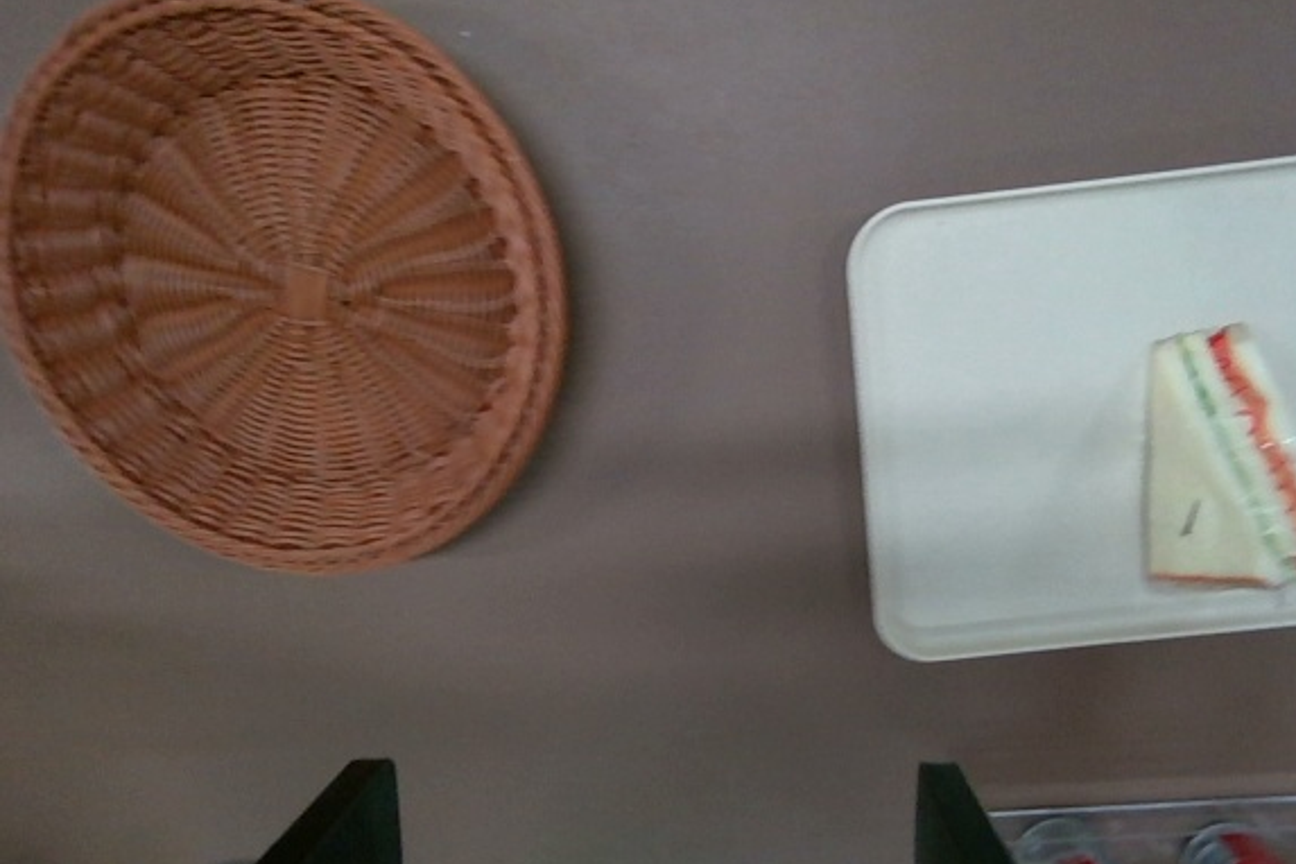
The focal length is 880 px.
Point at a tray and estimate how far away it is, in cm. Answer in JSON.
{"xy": [1007, 310], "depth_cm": 48.0}
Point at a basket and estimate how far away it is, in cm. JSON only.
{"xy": [283, 310], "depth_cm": 47.7}
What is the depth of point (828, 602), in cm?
53.3
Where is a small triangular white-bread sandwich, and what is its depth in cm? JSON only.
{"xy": [1233, 512], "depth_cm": 43.2}
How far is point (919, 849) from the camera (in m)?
0.144
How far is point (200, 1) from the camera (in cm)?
39.5
